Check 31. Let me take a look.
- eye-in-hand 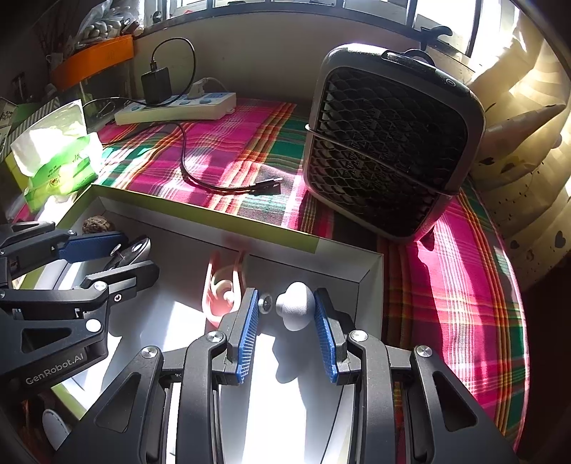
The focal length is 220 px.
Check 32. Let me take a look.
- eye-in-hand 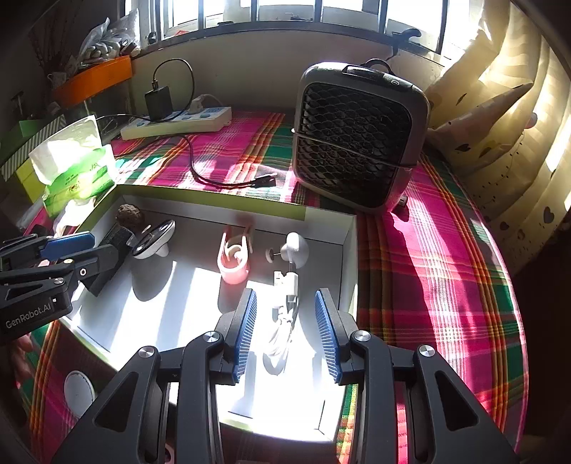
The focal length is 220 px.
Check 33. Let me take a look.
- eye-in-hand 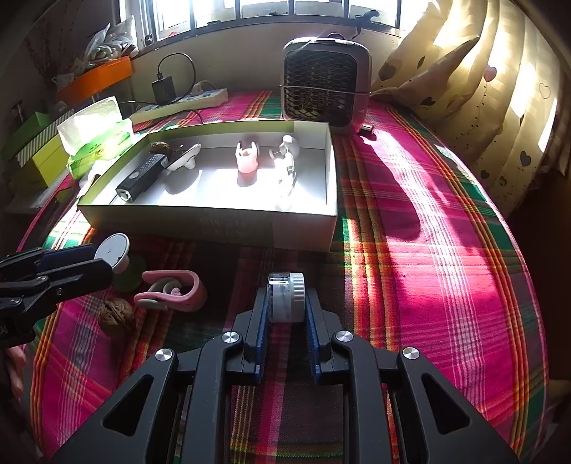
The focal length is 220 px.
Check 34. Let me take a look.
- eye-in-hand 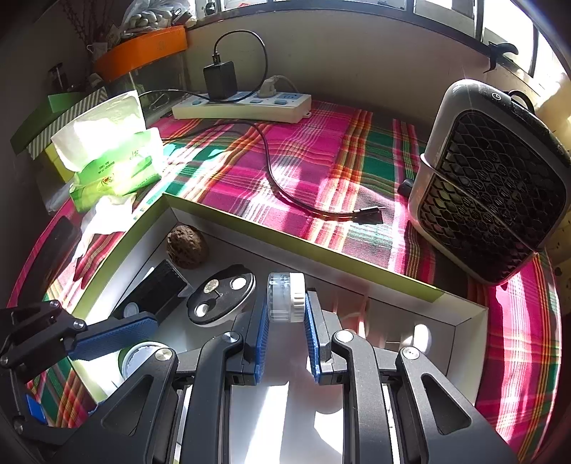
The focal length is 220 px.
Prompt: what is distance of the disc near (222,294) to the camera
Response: 11.5 cm

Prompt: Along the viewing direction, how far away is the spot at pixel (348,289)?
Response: 13.3 cm

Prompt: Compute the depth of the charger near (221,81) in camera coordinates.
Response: 28.0 cm

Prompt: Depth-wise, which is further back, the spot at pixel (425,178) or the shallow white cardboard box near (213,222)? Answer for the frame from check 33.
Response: The spot at pixel (425,178)

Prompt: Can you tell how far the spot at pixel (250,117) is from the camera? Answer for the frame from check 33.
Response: 32.1 cm

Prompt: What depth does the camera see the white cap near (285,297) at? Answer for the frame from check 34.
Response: 10.5 cm

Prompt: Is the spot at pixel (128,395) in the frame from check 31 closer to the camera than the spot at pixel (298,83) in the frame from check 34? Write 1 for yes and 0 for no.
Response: 1

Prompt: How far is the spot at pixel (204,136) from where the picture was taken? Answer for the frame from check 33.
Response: 23.6 cm

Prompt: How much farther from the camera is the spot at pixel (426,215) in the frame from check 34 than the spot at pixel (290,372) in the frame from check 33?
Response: 3.2 cm

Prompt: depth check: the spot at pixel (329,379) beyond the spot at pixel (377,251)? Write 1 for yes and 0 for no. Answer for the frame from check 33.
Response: 0

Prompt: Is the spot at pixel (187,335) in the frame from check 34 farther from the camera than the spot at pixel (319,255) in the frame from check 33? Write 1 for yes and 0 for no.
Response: 0

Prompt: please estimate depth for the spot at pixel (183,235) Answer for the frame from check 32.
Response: 18.2 cm

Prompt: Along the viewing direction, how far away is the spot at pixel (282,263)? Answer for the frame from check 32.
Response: 16.7 cm

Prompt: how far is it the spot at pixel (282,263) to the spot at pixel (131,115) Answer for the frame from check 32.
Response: 67.2 cm

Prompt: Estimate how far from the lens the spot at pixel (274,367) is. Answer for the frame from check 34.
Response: 11.0 cm

